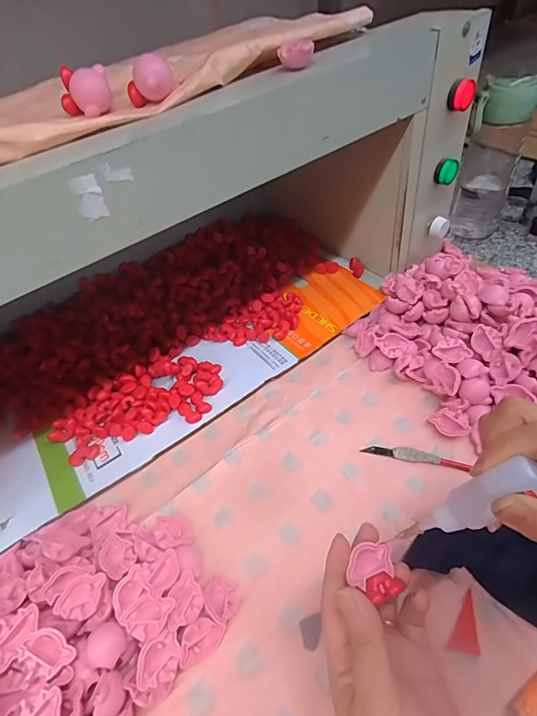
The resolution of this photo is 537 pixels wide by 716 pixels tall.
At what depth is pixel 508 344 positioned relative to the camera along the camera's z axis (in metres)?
0.377

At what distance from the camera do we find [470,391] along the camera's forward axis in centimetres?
38.6

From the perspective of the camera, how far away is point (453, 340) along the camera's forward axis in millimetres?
406

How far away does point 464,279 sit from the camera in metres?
0.439

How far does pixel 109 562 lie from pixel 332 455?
0.216m

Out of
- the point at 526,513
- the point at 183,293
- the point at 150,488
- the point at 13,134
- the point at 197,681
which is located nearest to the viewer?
the point at 526,513

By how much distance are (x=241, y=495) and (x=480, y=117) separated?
1.753ft

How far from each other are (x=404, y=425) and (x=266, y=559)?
18.6 centimetres

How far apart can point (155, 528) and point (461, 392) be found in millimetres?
319

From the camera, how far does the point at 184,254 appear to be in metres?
0.596

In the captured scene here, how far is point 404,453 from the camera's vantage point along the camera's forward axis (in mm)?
370

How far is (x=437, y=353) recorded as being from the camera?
1.320 ft

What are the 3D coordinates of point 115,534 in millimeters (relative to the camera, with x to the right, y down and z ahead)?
(-131, 151, 332)

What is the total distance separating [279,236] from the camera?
62.3 centimetres

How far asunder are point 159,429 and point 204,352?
115 millimetres

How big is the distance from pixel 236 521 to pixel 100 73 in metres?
0.376

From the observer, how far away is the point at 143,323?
0.500 meters

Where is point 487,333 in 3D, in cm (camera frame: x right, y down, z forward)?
(22.5, -2.6, 39.8)

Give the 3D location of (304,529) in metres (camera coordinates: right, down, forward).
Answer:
(0.032, 0.152, 0.343)

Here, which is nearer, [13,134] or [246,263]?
[13,134]

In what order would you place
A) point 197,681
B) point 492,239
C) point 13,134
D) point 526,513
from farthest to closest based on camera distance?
point 492,239 > point 197,681 > point 13,134 > point 526,513

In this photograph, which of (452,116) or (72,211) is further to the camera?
(452,116)
